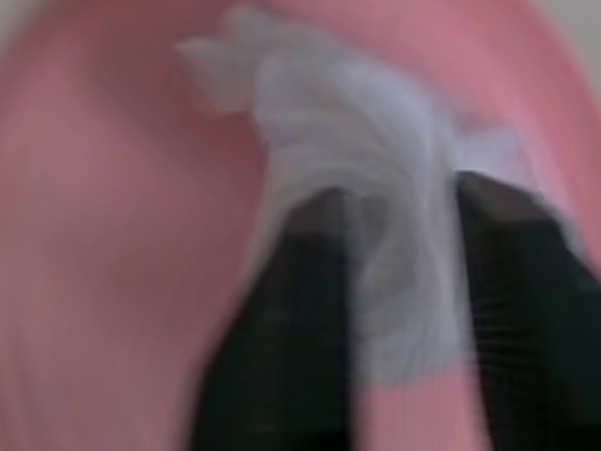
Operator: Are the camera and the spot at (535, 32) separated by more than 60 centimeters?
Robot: No
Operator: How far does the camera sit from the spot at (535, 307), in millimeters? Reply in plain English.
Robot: The distance between the lens and the spot at (535, 307) is 69 millimeters.
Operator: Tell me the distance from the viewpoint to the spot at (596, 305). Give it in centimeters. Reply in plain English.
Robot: The depth of the spot at (596, 305) is 7.0 centimeters.
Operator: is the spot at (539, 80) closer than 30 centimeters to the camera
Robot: Yes
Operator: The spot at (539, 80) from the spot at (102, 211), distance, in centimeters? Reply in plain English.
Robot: Measured point to point, the spot at (539, 80) and the spot at (102, 211) are 14.7 centimeters apart.
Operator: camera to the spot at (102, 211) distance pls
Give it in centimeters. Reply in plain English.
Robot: The distance between the lens and the spot at (102, 211) is 17.5 centimeters.
